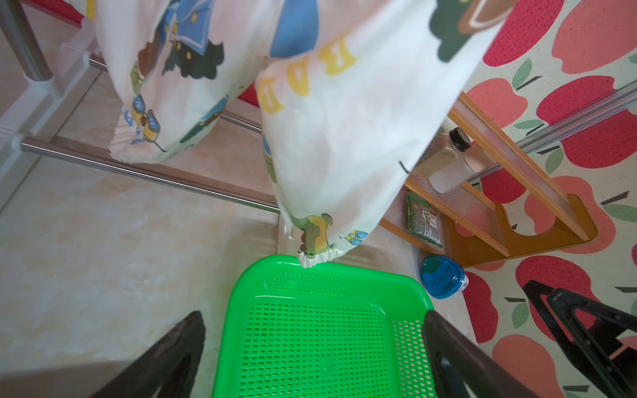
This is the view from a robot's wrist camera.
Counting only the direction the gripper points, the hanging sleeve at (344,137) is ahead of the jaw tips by 0.034 m.
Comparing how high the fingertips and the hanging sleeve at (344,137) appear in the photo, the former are lower.
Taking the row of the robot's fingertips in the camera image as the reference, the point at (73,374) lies below it.
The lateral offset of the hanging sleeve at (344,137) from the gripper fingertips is 0.013 m to the right.
